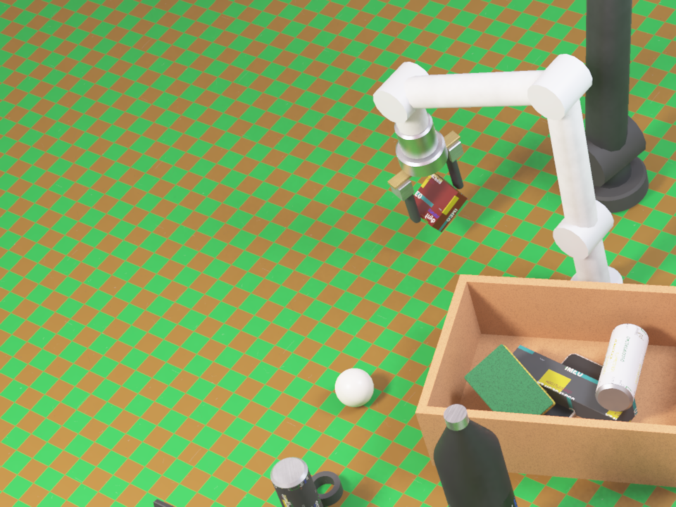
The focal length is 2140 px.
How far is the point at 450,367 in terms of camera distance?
3.074 meters

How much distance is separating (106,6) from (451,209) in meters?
0.999

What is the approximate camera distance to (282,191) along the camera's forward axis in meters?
3.528

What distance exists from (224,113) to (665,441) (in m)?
1.156

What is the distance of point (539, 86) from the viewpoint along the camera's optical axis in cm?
286.5

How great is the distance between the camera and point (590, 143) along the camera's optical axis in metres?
3.247

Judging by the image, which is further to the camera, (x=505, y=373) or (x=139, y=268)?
(x=139, y=268)

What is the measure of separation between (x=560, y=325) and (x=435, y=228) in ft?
0.896

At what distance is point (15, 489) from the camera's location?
3215 mm

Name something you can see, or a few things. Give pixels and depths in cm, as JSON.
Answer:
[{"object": "bottle", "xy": [471, 463], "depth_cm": 272.8}]

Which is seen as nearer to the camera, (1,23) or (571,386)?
(571,386)

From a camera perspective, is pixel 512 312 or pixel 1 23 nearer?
pixel 512 312

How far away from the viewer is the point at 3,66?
3933 millimetres

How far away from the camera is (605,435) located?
9.497 ft

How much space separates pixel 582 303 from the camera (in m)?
3.090

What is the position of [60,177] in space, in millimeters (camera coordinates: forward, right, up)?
(3682, -476, 131)

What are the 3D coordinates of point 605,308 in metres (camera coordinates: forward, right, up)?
(3.084, 0.385, -0.078)

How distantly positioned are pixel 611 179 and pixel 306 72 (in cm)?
66.8
